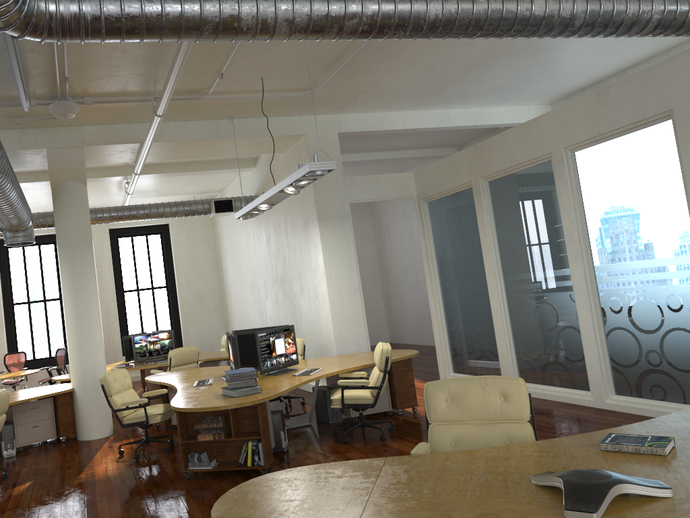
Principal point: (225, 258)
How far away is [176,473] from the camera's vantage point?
6.14 meters

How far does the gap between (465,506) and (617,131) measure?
5.34 metres

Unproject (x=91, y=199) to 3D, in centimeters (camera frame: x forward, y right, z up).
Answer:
(1383, -311, 138)

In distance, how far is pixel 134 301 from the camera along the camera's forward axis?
75.7 ft

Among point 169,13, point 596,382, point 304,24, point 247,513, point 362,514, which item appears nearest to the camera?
point 362,514

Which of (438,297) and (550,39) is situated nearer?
(550,39)

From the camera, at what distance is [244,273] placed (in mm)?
13512

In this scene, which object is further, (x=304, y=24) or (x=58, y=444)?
(x=58, y=444)

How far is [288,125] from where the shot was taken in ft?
30.5

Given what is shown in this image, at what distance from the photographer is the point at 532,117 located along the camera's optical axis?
410 inches

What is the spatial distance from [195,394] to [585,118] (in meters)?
5.16

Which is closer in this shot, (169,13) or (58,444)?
(169,13)

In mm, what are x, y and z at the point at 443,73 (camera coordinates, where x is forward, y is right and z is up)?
(8255, 3003, 2555)

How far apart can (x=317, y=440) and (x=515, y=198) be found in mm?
4019

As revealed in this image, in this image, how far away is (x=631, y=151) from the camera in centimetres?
607

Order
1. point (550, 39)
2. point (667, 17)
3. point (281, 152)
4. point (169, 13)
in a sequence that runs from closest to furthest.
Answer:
point (169, 13) → point (667, 17) → point (550, 39) → point (281, 152)

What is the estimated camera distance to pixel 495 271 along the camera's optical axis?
320 inches

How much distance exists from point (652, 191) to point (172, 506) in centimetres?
549

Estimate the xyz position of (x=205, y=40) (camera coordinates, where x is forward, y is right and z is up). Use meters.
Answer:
(3.89, -0.13, 1.42)

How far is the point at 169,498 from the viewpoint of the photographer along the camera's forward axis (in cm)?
536

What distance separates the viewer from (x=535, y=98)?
1007 centimetres

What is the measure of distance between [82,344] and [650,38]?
8.72m

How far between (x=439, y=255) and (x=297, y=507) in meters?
7.52
